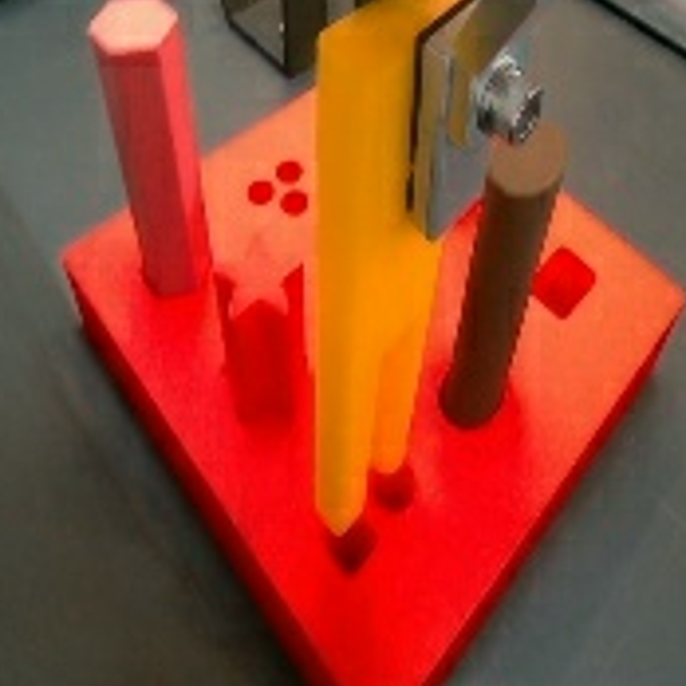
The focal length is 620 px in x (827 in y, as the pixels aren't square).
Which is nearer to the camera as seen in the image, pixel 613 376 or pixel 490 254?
pixel 490 254

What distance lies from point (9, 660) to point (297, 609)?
0.09 m

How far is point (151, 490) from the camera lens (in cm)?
28.5

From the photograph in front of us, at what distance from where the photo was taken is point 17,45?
49.0cm

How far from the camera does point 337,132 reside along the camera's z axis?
12.7 centimetres

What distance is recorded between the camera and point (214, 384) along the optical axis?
279mm

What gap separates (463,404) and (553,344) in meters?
0.06

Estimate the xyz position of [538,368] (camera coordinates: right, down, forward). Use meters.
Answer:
(0.092, 0.009, 0.288)

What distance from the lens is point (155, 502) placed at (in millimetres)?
281

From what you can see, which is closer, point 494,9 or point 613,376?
point 494,9

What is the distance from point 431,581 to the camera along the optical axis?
239 mm

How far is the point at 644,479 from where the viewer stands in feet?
1.04

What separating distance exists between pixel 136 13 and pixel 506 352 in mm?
177

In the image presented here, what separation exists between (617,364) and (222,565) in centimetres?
19.6

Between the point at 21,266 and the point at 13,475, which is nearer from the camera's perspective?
the point at 13,475

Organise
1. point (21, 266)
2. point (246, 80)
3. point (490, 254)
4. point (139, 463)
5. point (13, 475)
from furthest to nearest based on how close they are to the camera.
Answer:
point (246, 80) → point (21, 266) → point (139, 463) → point (13, 475) → point (490, 254)

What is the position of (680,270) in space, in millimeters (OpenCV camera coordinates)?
(220, -36, 390)

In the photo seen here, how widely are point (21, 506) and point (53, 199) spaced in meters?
0.23

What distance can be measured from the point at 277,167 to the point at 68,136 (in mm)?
181

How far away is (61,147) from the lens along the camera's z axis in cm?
43.0

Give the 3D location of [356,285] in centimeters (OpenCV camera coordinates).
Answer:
(0.4, -1.1, 15.1)

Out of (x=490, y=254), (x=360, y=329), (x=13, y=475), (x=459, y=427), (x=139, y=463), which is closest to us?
(x=360, y=329)

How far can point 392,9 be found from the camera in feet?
0.40
